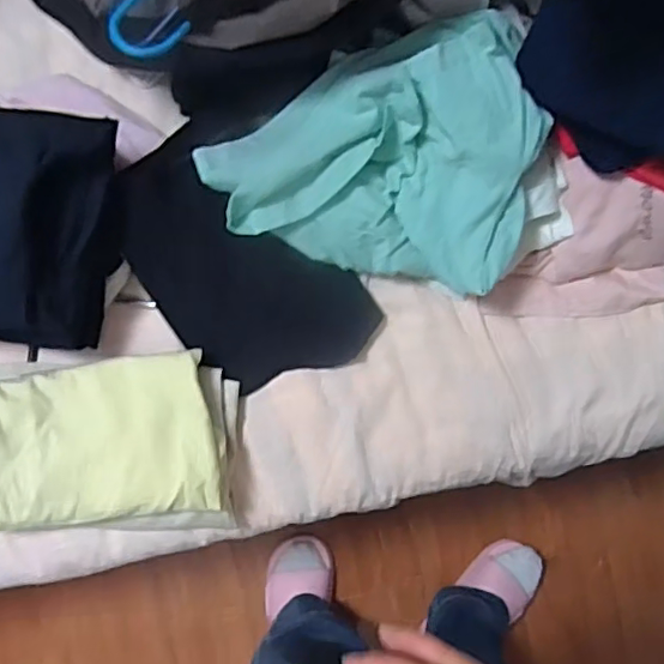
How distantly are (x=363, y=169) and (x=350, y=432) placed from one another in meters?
0.243

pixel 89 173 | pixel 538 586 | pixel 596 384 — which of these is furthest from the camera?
pixel 538 586

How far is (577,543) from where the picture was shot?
1091mm

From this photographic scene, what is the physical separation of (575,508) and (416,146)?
2.414ft

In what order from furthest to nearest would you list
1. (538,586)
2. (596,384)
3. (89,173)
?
1. (538,586)
2. (596,384)
3. (89,173)

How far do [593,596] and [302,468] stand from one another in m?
0.710

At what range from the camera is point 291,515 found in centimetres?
66.2

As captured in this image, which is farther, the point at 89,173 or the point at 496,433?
the point at 496,433

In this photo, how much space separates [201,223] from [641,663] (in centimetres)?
103.4

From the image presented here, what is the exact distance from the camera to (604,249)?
2.023 feet

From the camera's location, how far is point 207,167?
0.586 meters

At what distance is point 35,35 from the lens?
2.306 feet

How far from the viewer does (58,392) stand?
630mm

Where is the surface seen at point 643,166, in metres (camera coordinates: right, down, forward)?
(0.257, -0.134, 0.582)

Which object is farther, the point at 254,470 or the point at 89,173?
the point at 254,470

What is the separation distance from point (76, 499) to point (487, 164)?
473 millimetres

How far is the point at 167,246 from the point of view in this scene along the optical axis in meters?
0.643

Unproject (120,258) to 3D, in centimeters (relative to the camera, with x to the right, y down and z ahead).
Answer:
(-20.3, -6.8, 65.2)

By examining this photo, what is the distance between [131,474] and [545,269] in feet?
1.428

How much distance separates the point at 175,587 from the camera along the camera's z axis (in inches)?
43.40

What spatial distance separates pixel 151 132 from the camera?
0.668 m

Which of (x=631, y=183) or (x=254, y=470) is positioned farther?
(x=254, y=470)

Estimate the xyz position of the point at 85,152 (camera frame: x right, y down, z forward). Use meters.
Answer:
(-0.206, -0.146, 0.577)
